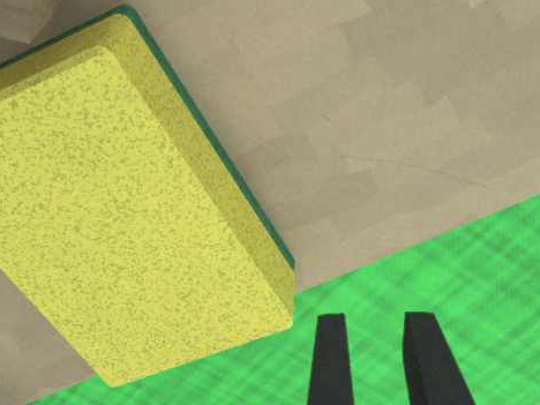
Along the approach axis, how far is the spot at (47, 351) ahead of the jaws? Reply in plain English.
Looking down the gripper's axis, the fingertips are behind the spot at (47, 351) by 12.8cm.
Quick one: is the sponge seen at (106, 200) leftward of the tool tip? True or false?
True.
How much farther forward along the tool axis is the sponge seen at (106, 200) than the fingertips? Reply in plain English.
Measured along the approach axis, the fingertips are short of the sponge seen at (106, 200) by 9.2cm.
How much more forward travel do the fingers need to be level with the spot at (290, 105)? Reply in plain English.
To be level with the spot at (290, 105), the gripper must still advance 12.2cm.
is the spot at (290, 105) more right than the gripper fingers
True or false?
False.
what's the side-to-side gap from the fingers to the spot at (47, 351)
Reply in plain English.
Lining my fingers up with the spot at (47, 351) takes a sideways move of 10.8cm left.
